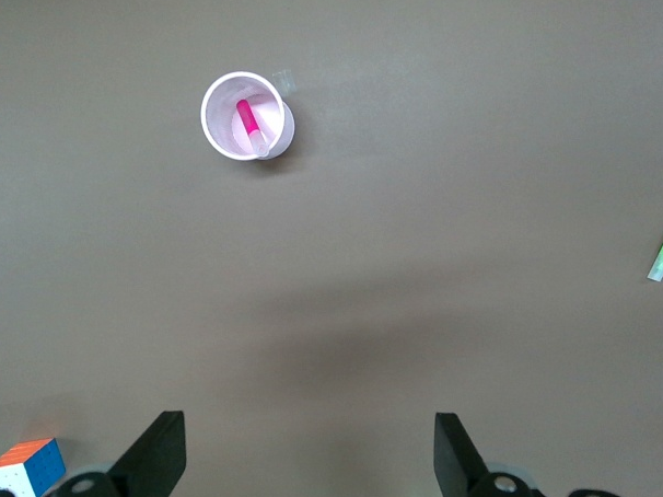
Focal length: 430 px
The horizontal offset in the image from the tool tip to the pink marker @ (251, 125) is 8.6 cm to the left.
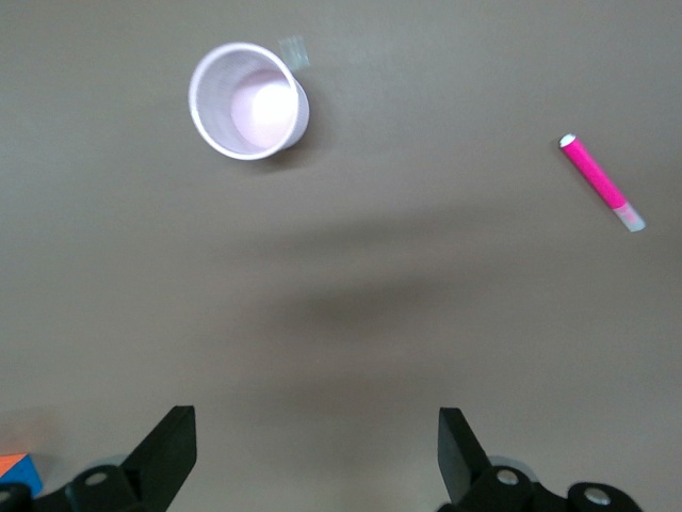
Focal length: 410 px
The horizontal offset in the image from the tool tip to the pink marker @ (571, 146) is 24.2 cm to the right.
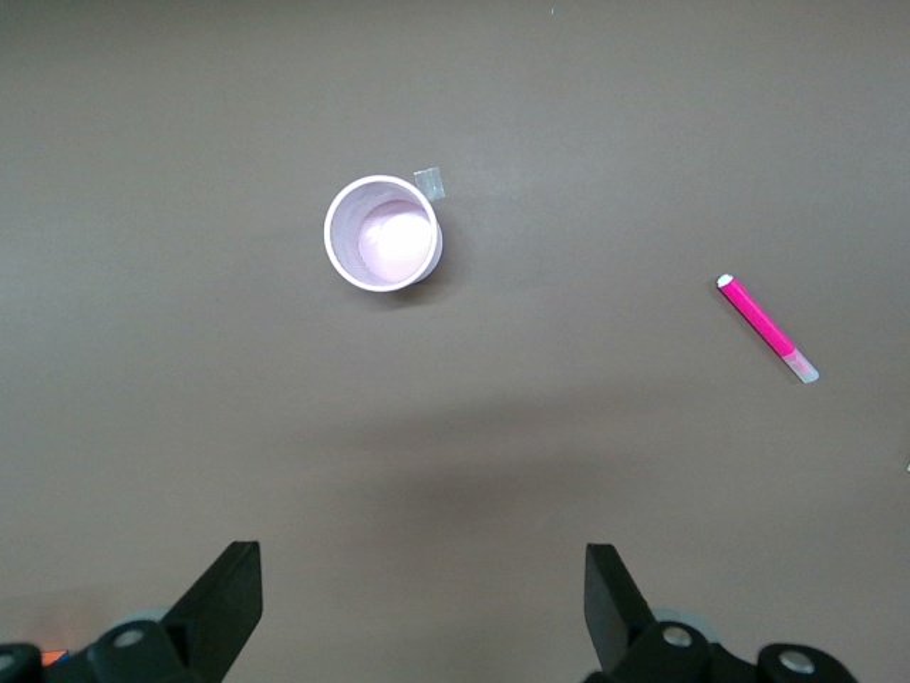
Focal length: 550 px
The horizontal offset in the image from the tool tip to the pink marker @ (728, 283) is 25.9 cm to the right.
